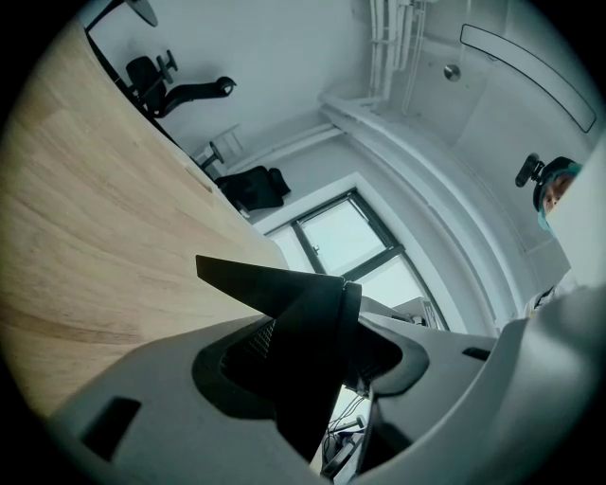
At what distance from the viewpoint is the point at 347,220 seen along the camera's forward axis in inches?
64.98

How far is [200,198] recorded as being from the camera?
303 millimetres

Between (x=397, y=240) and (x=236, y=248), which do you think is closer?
(x=236, y=248)

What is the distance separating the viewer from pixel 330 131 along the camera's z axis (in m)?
1.52

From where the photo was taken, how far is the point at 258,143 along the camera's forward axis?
1.66m

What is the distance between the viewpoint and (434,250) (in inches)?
40.61

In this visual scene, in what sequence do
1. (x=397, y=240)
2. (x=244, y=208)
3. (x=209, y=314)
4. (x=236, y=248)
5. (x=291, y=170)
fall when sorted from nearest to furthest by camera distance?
(x=209, y=314) < (x=236, y=248) < (x=244, y=208) < (x=397, y=240) < (x=291, y=170)

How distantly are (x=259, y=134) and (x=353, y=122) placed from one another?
1.19 meters

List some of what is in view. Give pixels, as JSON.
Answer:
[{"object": "telephone", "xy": [305, 332]}]

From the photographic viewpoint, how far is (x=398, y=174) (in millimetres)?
1208

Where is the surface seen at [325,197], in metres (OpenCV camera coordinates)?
(0.210, -0.535, 1.634)

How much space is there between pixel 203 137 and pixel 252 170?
0.84 m

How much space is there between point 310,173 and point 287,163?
15.82 inches

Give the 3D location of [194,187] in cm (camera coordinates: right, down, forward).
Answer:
(-28.5, -14.1, 29.4)

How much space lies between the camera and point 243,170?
1.54m

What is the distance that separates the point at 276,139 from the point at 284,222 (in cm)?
121.5

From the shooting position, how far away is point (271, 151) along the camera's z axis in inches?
60.58

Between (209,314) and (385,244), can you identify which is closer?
(209,314)
